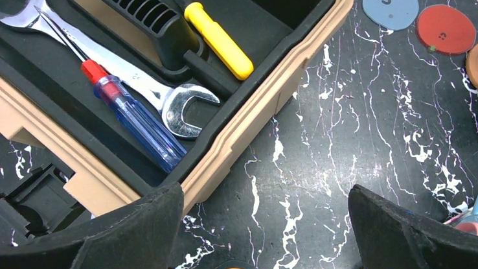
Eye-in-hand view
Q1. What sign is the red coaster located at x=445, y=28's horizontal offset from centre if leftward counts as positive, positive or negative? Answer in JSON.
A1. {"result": "negative"}

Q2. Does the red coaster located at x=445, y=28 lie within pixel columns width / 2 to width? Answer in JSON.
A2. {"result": "yes"}

